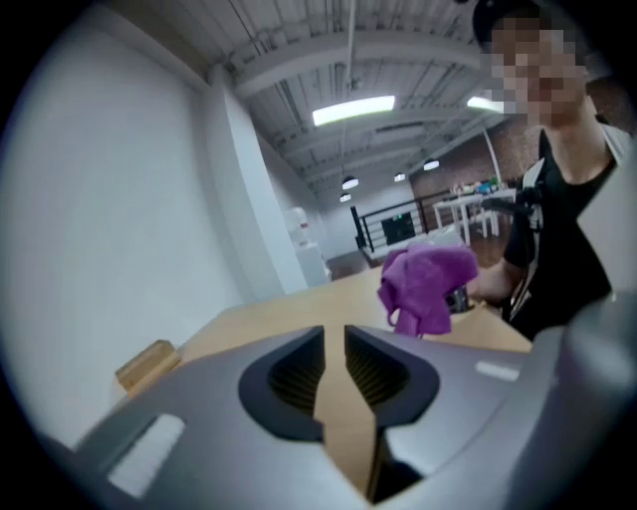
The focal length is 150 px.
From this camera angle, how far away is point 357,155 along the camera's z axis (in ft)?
11.848

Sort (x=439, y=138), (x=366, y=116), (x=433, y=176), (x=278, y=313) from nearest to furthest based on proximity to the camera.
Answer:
(x=278, y=313), (x=366, y=116), (x=439, y=138), (x=433, y=176)

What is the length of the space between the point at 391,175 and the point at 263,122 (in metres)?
4.042

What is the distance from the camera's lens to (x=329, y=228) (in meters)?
4.682

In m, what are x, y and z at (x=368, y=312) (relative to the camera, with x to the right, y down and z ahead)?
(0.111, 0.154, 0.364)

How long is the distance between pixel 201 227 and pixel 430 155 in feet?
20.033

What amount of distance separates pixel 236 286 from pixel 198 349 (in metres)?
0.567

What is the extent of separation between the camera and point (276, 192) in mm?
2125

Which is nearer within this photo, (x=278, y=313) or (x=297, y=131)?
(x=278, y=313)

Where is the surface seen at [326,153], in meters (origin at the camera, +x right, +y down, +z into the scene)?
(0.033, -2.558, 3.472)

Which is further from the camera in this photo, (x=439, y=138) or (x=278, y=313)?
(x=439, y=138)

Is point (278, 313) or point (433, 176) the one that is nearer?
point (278, 313)

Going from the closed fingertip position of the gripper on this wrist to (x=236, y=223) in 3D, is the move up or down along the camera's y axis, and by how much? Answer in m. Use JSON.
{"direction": "up", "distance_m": 0.253}

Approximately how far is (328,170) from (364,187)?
132.9 cm

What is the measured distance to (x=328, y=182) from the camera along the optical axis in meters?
4.424

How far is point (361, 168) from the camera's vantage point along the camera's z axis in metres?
4.326

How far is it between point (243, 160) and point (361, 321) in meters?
1.200

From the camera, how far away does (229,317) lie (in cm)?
57.8

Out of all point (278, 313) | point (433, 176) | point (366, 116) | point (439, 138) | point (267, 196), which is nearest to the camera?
point (278, 313)

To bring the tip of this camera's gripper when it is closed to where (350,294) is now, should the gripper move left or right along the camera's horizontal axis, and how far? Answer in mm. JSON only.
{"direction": "right", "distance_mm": 77}

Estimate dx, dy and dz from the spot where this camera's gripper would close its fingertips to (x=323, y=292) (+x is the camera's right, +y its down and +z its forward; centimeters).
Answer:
(-1.4, 10.2, 46.2)

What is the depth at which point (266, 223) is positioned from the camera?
1.050 metres

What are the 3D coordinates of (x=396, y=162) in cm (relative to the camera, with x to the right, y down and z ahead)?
(231.3, -293.3, 420.4)

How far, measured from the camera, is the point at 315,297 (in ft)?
1.807

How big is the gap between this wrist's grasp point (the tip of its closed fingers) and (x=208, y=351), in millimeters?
510

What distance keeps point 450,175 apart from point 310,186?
4471mm

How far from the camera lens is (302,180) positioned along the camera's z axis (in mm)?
3987
